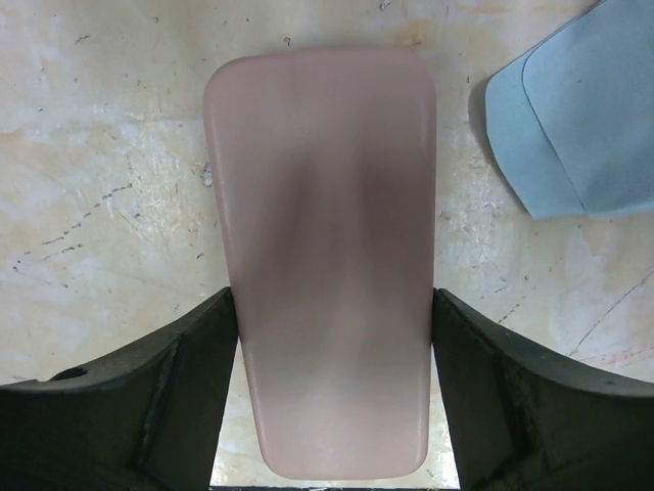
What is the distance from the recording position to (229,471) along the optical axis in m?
0.205

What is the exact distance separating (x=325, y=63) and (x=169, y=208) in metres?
0.085

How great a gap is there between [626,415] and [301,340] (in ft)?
0.335

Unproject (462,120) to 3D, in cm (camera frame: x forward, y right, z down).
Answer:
(14.0, 4.6, -4.4)

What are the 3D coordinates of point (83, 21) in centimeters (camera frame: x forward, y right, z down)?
(13.3, -8.4, -7.6)

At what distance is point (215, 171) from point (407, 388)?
10.0 cm

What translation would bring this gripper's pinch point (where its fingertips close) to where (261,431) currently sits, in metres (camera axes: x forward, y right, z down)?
(0.004, -0.028, 0.052)

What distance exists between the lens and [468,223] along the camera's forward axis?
0.504 feet

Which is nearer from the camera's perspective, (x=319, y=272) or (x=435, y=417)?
(x=319, y=272)

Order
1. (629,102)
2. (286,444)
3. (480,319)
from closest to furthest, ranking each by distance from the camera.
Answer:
(480,319), (629,102), (286,444)

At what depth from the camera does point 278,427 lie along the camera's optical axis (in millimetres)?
152

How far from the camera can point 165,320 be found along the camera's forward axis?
174 mm

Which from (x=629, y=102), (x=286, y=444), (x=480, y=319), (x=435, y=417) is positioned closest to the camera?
(x=480, y=319)

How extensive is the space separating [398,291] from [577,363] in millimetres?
59

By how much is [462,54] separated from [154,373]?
0.430 feet

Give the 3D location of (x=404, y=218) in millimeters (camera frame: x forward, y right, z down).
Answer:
(123, 22, -9)

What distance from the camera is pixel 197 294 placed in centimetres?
16.8

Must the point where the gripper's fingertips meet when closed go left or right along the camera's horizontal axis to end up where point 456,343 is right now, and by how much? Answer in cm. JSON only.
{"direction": "right", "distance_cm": 3.5}

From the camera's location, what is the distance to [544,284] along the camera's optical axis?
0.530 feet

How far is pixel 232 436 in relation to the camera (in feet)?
0.644

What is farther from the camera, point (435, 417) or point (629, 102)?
point (435, 417)

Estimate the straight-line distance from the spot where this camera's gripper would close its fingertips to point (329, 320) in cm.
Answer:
1.5

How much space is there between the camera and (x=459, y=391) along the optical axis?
113 mm

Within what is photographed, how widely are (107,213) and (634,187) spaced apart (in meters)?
0.195

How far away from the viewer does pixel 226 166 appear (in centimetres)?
11.9

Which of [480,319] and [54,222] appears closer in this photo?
[480,319]

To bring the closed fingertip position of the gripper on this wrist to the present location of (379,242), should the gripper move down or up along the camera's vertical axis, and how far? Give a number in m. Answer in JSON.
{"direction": "up", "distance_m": 0.020}
